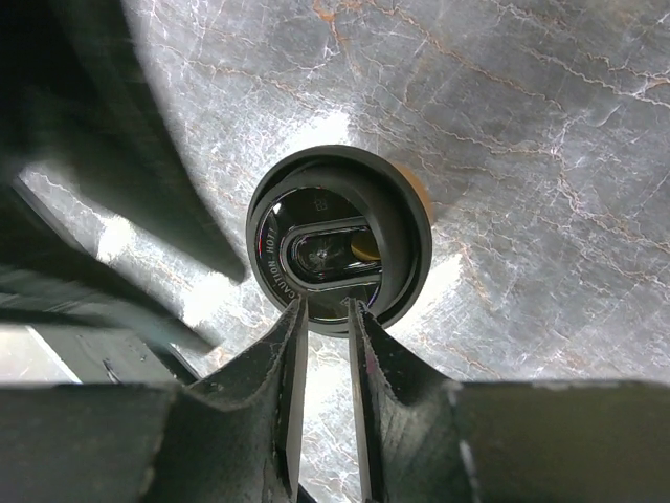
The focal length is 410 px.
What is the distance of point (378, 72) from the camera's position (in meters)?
0.245

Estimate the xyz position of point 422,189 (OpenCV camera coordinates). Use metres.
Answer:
(0.055, -0.039, 0.255)

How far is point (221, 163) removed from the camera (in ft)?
0.998

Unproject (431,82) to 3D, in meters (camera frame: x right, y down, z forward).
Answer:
(0.057, -0.099, 0.236)

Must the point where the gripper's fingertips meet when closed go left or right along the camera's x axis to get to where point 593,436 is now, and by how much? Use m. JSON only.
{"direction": "right", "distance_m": 0.022}

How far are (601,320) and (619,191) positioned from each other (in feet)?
0.247

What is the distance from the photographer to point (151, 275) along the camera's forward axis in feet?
1.192

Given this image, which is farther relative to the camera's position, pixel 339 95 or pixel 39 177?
pixel 39 177

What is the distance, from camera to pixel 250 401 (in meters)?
0.063

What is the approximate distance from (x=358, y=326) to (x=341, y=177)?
0.062m

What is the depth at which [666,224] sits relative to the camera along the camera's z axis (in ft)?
0.699

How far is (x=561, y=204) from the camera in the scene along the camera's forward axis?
22.9 cm

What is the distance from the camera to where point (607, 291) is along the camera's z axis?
0.761 feet

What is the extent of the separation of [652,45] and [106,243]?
414mm

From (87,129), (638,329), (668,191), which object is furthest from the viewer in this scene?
(638,329)

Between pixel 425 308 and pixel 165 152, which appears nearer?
pixel 165 152

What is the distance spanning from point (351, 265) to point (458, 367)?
0.149 m

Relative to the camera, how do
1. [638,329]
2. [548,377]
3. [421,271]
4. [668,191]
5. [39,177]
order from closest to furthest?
[421,271] → [668,191] → [638,329] → [548,377] → [39,177]

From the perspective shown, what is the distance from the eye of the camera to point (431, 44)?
231 mm

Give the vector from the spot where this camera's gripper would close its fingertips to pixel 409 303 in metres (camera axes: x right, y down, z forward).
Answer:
(0.035, 0.001, 0.027)

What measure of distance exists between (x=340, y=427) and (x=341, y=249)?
21.2cm

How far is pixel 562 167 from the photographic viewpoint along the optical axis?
22.3 centimetres

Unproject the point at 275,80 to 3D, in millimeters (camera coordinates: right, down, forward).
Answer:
(-38, -114, 271)

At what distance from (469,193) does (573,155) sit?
57 millimetres

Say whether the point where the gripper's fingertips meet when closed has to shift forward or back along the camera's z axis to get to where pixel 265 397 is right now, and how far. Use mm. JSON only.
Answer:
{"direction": "back", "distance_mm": 75}

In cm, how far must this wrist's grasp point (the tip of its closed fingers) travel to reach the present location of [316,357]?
18.3

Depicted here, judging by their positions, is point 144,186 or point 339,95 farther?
point 339,95
